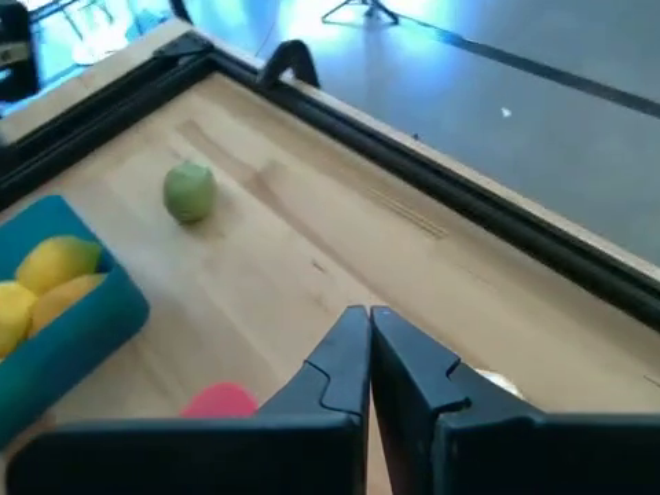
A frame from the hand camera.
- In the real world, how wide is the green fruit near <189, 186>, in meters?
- My estimate is 0.043 m.
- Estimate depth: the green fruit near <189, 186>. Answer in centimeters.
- Its depth is about 38.0 cm.
